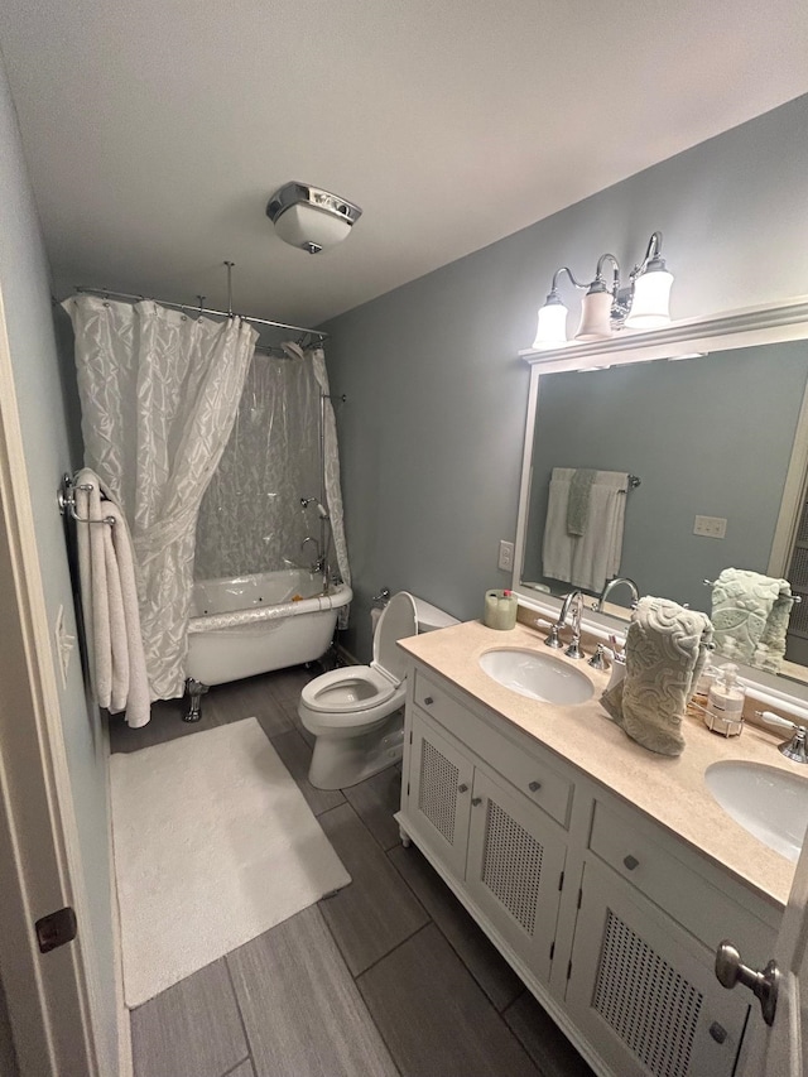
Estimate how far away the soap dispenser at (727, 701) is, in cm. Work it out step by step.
Opposite edges: (730, 663), (724, 737)
Real size ≈ 19.6 cm
Size in the image = √((730 − 724)² + (737 − 663)²) = 74 px
Focal length ≈ 420 px
Depth = focal length × real size / size in the image = 420 × 19.6 / 74 = 111.2 cm
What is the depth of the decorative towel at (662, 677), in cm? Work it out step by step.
Opposite edges: (685, 606), (636, 744)
Real size ≈ 36.5 cm
Size in the image = √((685 − 636)² + (744 − 606)²) = 146 px
Depth = focal length × real size / size in the image = 420 × 36.5 / 146 = 105.0 cm
